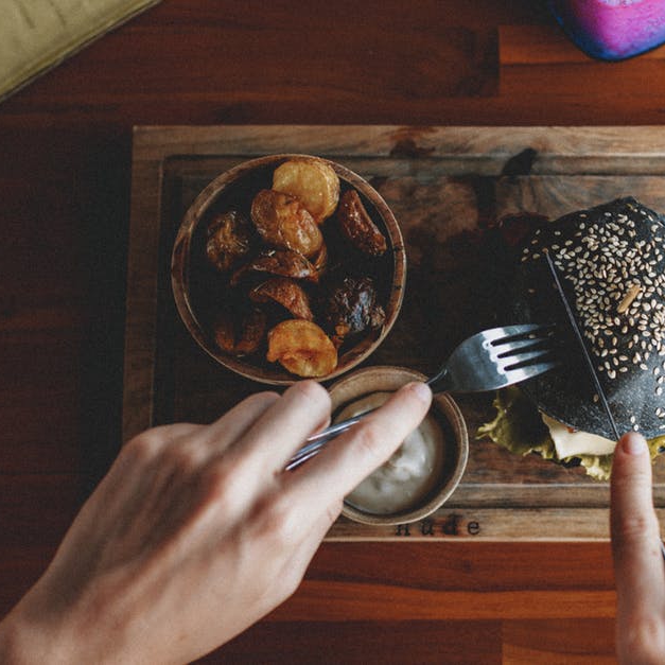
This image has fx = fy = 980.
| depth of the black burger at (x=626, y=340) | 42.3 cm |
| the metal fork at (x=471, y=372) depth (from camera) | 42.3 cm |
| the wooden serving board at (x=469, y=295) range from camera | 48.3 cm |
